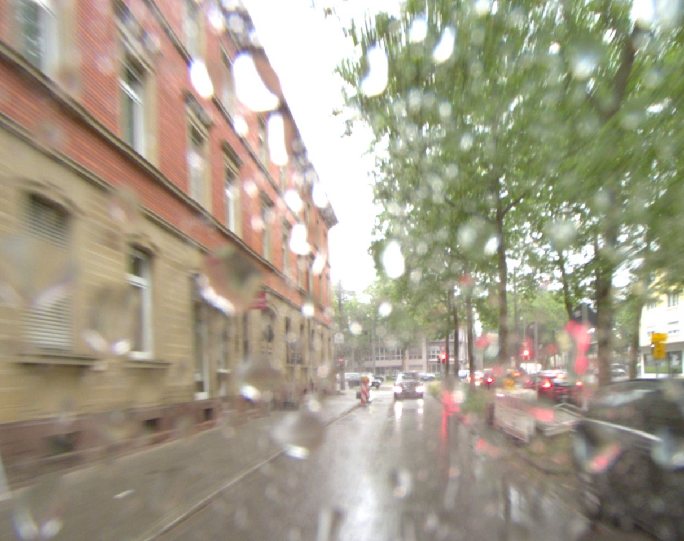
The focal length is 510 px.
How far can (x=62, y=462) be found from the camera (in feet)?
25.1

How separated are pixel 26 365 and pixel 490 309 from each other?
37.4m

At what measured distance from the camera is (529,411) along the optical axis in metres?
10.1

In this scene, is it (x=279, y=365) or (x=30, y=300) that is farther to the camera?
(x=279, y=365)

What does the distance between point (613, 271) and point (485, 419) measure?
9.64 m

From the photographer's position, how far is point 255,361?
17.1 metres

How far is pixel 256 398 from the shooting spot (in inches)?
662

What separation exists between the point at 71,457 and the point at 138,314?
3646mm

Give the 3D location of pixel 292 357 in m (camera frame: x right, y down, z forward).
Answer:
(-2.06, 3.87, 22.86)

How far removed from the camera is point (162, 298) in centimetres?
1127

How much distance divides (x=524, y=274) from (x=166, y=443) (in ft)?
88.4

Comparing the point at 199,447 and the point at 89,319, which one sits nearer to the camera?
the point at 89,319

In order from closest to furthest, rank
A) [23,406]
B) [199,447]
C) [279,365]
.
[23,406] → [199,447] → [279,365]

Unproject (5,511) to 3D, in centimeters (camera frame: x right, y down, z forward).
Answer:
(-387, 282, 604)

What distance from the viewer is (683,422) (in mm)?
3337

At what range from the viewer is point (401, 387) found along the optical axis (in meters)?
31.6

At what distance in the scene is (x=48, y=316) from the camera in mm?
8022

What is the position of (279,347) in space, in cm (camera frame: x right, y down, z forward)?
(-236, 308, 2052)

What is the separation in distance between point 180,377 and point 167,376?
0.52 m

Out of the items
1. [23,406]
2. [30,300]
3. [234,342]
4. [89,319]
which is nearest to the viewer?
[23,406]

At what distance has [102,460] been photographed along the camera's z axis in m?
8.27

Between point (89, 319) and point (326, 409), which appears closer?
point (89, 319)

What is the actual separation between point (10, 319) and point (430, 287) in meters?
28.5
